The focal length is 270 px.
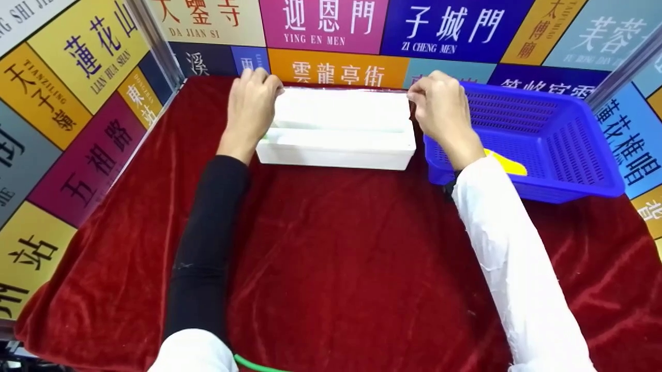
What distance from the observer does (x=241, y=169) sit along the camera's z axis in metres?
0.426

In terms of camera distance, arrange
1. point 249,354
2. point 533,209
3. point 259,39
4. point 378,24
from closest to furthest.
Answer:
1. point 249,354
2. point 533,209
3. point 378,24
4. point 259,39

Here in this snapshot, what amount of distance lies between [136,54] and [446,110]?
74.7cm

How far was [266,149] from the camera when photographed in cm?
57.6

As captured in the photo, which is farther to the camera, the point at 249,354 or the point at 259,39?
the point at 259,39

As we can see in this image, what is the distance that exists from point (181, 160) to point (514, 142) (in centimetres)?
79.7

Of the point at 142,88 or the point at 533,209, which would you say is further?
the point at 142,88

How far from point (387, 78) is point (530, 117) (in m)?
0.363

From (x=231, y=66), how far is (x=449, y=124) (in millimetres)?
647

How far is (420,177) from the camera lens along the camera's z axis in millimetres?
602

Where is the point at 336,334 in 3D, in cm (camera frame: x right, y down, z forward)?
(2.0, 23.2, 44.0)

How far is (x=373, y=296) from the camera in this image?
1.548ft

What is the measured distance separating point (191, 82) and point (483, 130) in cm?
80.4

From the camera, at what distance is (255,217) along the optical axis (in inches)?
21.76

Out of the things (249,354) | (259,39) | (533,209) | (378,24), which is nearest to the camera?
(249,354)

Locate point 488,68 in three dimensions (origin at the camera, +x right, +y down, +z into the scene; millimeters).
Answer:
(432, -322, 719)

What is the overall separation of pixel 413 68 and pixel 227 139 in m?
0.562

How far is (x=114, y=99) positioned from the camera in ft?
2.103

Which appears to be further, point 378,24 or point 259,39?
point 259,39

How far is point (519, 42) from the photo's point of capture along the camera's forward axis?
65.6cm

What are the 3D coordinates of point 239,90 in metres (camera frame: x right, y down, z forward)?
(-0.138, -0.162, 0.442)

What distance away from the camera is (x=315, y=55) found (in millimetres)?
746

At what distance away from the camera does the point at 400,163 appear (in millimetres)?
592
